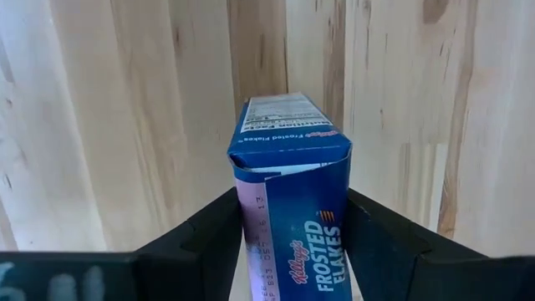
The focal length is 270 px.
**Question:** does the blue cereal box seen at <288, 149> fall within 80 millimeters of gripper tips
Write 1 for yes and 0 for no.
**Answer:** 1

